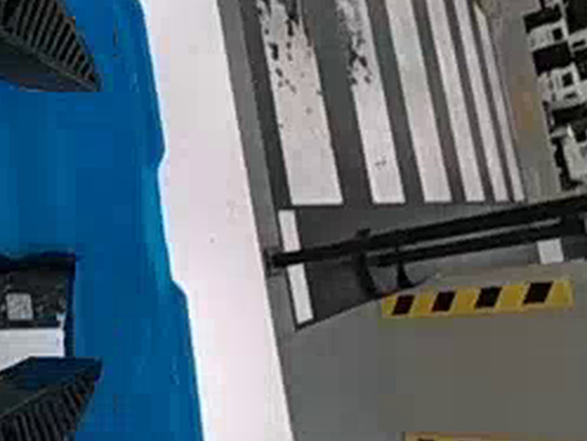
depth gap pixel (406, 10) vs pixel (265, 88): 169 centimeters
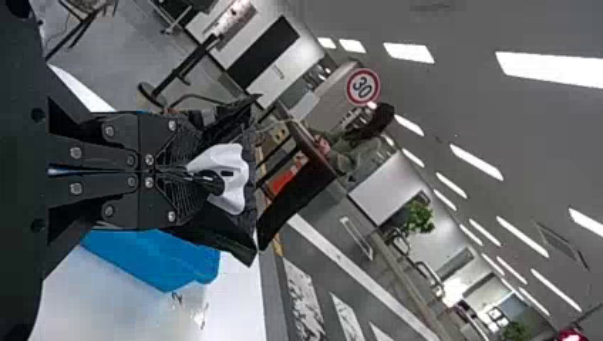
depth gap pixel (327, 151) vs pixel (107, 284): 193 centimeters
